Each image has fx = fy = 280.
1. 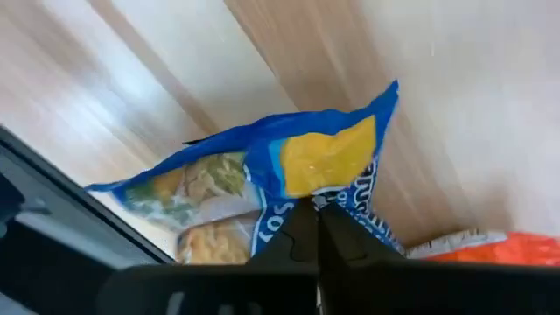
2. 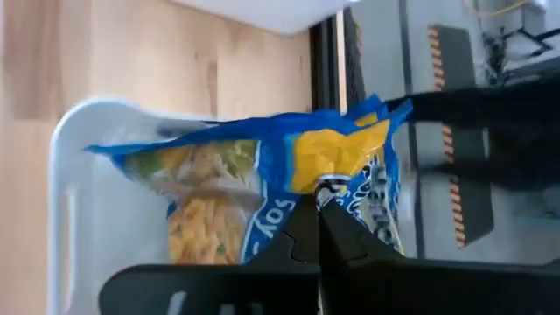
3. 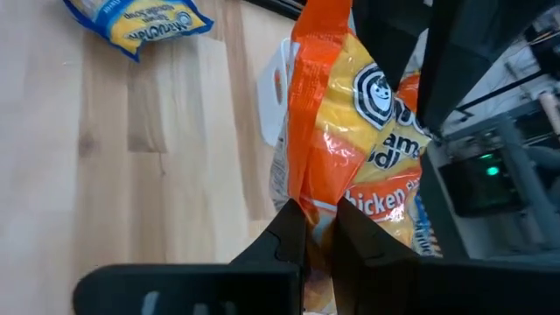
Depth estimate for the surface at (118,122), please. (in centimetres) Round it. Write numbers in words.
Thirty centimetres
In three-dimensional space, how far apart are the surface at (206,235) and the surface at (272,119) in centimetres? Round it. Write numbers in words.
Eighteen centimetres
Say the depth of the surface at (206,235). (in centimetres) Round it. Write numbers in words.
Thirty-two centimetres
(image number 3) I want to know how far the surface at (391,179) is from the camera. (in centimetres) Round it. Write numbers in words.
Twelve centimetres
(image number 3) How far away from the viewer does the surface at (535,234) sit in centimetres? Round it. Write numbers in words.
Two hundred fifty-five centimetres
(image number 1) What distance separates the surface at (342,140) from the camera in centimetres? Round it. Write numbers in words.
Nine centimetres
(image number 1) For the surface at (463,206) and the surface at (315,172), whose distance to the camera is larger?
The surface at (463,206)
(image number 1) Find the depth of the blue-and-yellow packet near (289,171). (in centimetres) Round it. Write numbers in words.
Ten centimetres
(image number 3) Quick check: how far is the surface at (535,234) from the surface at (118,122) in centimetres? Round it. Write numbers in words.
Three hundred forty-two centimetres
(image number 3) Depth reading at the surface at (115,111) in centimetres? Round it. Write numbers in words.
Thirty centimetres
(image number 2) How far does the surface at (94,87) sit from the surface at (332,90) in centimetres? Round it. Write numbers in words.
Twenty centimetres
